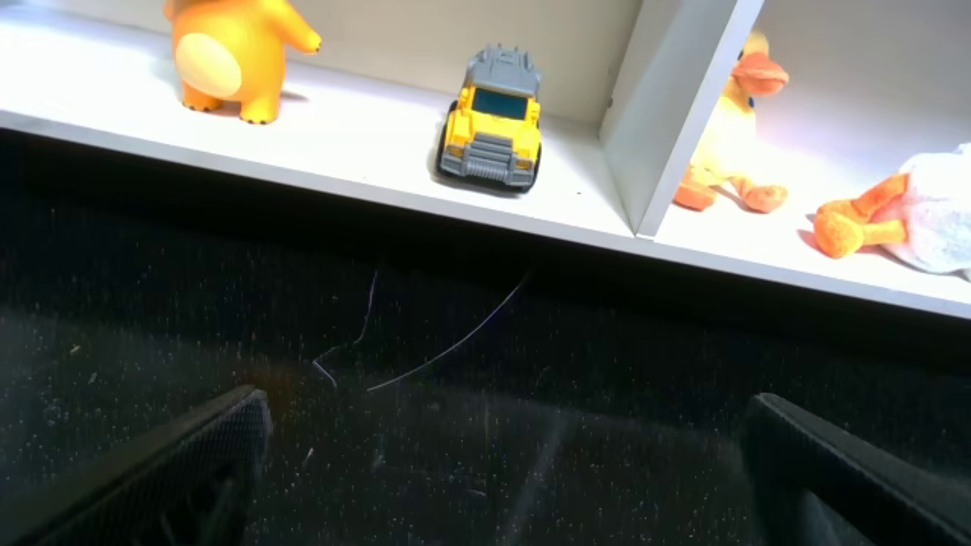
**As the camera sees it, on which side, right or left, is the yellow plush duck free to be touched without a sideways swipe also catching the shelved yellow truck?**
Right.

**If a sheet were pulled sideways across the picture so it covered the yellow plush duck before the shelved yellow truck, which side would it come from, left or right?**
Right.

